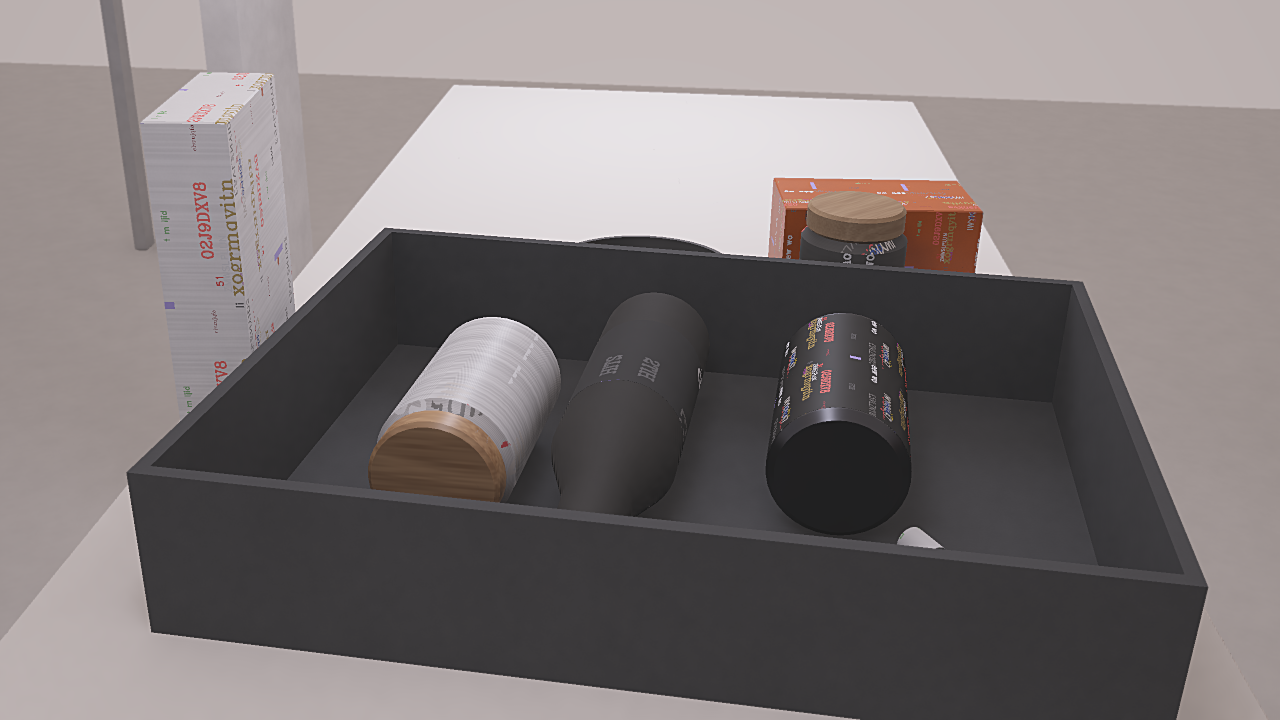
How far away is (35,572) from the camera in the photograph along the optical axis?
2030 millimetres

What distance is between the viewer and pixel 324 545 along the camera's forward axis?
507 mm

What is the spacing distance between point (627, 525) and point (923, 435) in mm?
277

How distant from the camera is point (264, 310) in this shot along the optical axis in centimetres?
64.2

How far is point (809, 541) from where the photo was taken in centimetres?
47.5

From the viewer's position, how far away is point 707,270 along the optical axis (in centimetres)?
75.0

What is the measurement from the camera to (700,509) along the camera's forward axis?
2.077ft

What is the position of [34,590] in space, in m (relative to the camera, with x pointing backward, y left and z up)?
(-1.986, 0.914, -0.348)

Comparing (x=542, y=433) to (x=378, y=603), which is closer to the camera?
(x=378, y=603)

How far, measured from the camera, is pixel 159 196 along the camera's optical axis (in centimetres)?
58.3

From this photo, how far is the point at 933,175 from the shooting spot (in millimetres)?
1173

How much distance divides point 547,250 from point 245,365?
8.47 inches

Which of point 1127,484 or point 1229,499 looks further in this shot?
point 1229,499

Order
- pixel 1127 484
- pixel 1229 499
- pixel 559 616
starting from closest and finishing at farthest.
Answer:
pixel 559 616 < pixel 1127 484 < pixel 1229 499

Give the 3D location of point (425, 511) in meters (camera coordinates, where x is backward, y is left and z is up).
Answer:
(-0.494, 0.080, -0.057)

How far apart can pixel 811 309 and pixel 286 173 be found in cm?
138.0

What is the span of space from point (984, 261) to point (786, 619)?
55.0 centimetres
